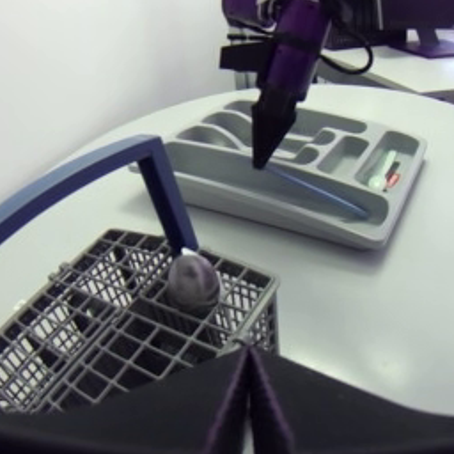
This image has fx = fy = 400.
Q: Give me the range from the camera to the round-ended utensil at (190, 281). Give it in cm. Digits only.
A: 22.4
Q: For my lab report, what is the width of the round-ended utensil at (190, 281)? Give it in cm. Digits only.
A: 3.4
